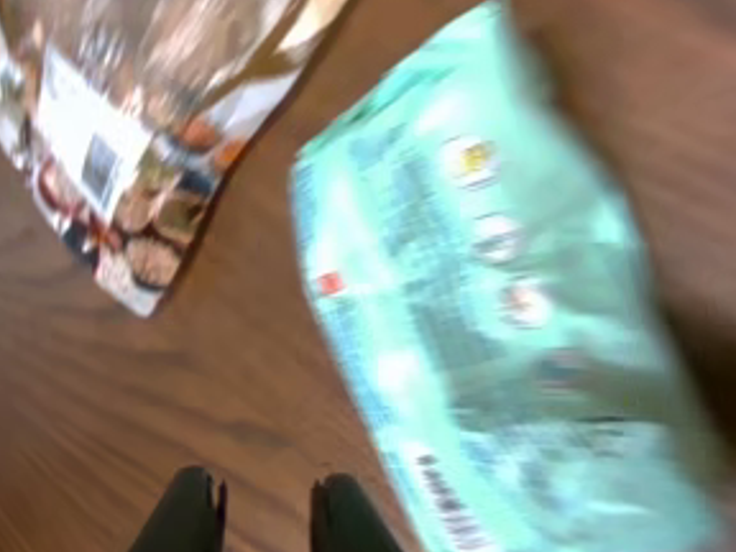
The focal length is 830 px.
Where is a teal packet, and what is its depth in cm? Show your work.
Position in the image: (468, 241)
Edge pixels: (351, 387), (644, 253)
Span in the image = √((644 − 351)² + (387 − 253)²) = 322 px
Real span ≈ 7.1 cm
Distance from the camera = focal length × real span / span in the image = 830 × 7.1 / 322 = 18.3 cm
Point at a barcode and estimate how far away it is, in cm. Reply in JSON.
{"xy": [468, 540], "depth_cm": 17.6}
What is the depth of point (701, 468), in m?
0.151
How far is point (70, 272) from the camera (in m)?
0.316
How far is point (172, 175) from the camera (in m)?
0.250
